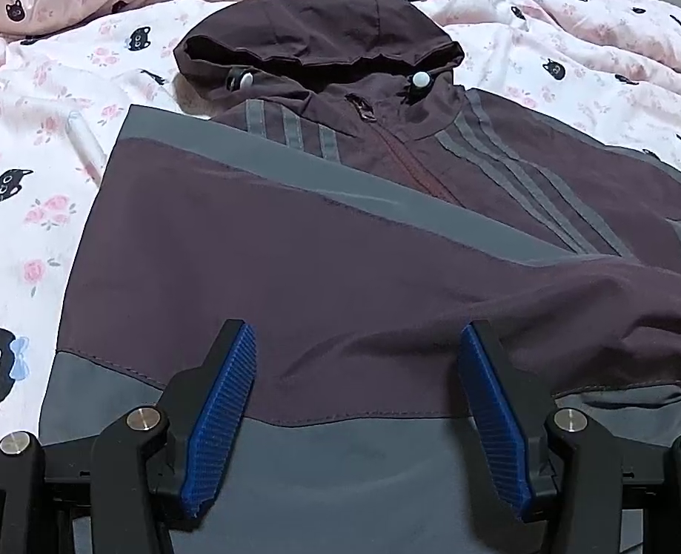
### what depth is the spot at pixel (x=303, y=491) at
About 10.5 cm from the camera.

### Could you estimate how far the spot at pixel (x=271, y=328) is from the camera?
I'd estimate 13.3 cm.

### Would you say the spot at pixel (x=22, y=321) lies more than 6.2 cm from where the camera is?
Yes

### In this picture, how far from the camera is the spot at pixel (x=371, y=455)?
11.5 cm.

